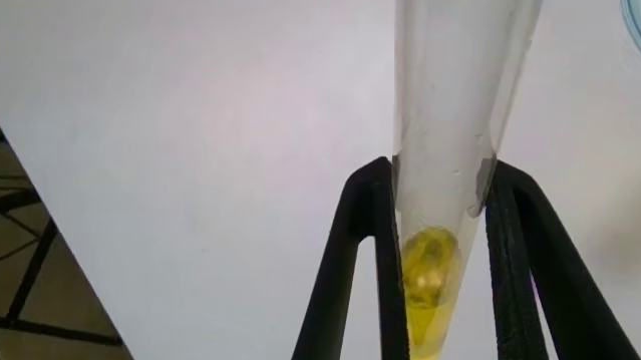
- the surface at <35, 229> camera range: 179.5 cm
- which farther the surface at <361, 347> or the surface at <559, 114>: The surface at <361, 347>
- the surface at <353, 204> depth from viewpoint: 11.9 cm
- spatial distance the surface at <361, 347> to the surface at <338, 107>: 13.2 cm
